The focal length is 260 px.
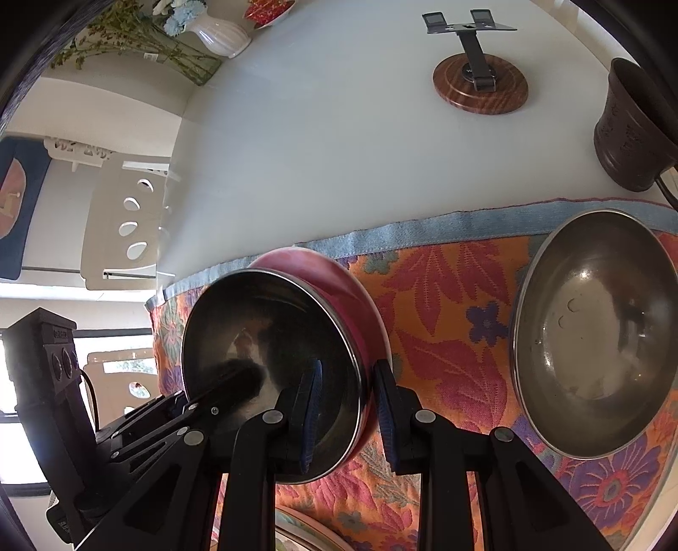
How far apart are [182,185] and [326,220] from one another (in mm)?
360

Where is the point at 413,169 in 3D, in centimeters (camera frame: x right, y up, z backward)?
(5.7, 10.0, -17.8)

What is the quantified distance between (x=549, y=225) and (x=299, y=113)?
0.274 meters

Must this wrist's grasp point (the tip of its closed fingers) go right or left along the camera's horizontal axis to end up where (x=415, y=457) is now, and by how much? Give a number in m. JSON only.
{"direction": "right", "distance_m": 0.021}

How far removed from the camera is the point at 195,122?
1.329ft

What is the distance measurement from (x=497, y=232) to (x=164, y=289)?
0.471 meters

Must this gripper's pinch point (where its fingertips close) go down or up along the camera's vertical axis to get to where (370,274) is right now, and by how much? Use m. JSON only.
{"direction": "up", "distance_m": 0.056}

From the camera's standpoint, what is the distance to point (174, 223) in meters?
0.385

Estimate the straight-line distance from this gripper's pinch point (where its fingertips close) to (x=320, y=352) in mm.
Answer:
22

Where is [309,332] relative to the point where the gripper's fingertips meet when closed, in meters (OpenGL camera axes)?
(-0.019, 0.018, -0.022)

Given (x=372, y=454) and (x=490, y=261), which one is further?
(x=372, y=454)

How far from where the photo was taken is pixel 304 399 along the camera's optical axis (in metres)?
0.089

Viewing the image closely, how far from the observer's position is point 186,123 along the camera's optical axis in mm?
436

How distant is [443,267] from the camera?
0.529 feet

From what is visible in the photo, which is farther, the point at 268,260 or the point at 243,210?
the point at 243,210

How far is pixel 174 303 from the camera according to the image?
1.152ft

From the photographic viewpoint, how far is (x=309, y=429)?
0.079 metres

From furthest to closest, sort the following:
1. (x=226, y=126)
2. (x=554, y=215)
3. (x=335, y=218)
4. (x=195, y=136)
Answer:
(x=195, y=136) > (x=226, y=126) > (x=335, y=218) > (x=554, y=215)

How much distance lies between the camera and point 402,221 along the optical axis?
0.584 feet

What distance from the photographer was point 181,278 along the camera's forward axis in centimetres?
34.7

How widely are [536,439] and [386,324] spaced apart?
0.137 meters

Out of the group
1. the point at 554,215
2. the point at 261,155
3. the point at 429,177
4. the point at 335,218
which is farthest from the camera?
the point at 261,155

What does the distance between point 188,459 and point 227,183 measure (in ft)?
1.090

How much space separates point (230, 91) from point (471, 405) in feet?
1.898

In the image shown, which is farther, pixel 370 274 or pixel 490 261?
pixel 370 274

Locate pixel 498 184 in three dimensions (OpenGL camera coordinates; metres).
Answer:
(0.110, 0.080, -0.145)

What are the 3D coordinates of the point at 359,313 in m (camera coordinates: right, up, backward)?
(0.010, -0.006, -0.130)
